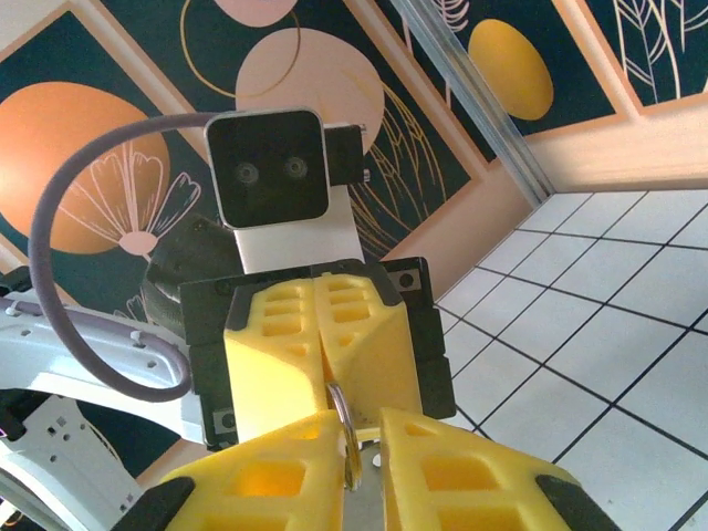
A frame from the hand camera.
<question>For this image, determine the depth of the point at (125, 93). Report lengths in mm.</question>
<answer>Roughly 676 millimeters.</answer>
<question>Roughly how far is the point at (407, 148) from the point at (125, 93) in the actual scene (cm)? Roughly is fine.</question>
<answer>Roughly 47 centimeters.</answer>
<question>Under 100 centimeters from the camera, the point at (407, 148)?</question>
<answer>Yes.</answer>
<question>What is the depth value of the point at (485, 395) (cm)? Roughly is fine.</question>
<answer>Roughly 51 centimeters.</answer>
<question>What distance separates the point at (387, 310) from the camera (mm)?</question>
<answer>Roughly 119 millimeters.</answer>
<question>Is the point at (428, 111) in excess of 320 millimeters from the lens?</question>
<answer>Yes.</answer>
